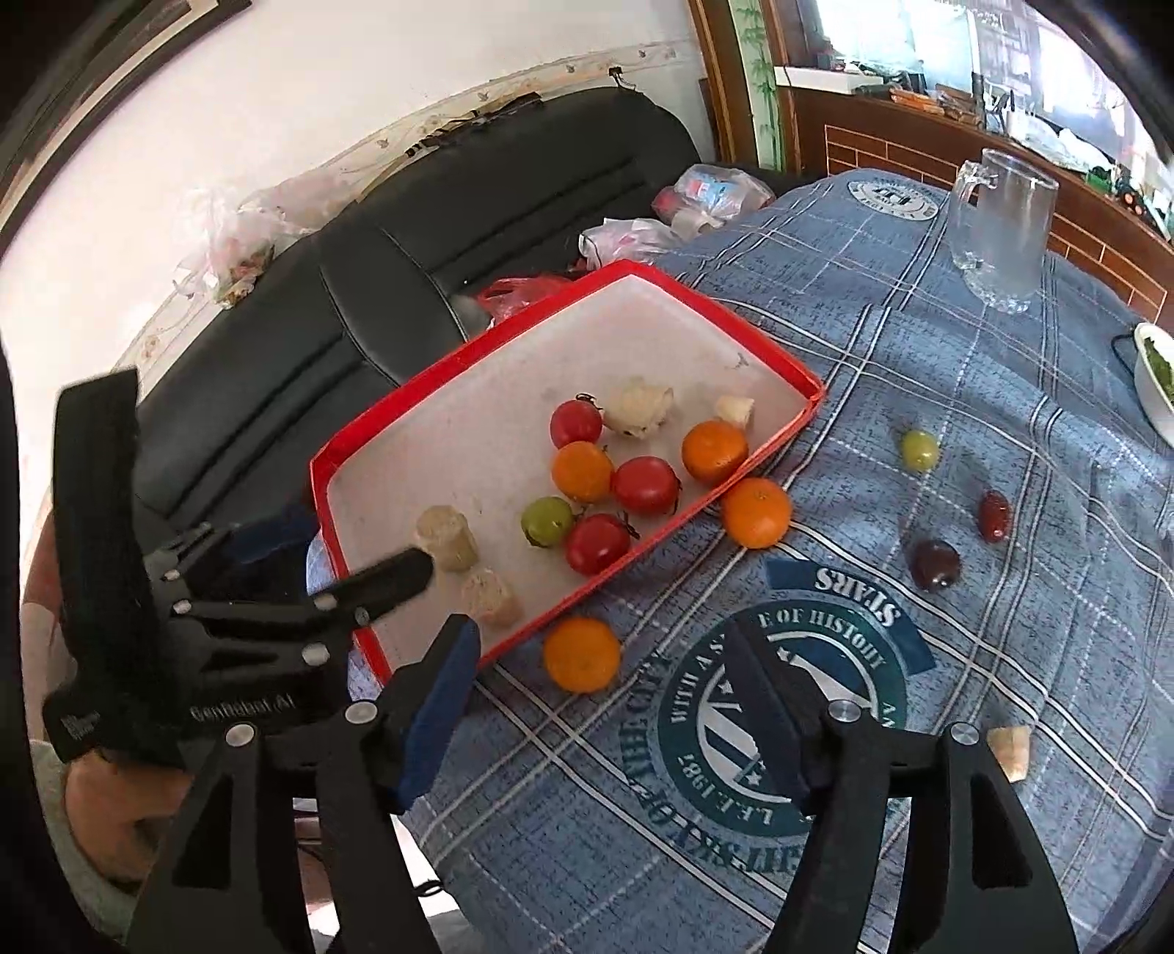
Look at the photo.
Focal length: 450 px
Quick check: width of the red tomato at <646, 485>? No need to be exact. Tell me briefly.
roughly 4 cm
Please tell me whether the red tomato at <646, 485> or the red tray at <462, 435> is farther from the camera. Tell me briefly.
The red tray.
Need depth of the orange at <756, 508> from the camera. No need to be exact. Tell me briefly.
Looks like 21 cm.
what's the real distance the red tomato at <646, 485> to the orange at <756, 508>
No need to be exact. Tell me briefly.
Best guess: 6 cm.
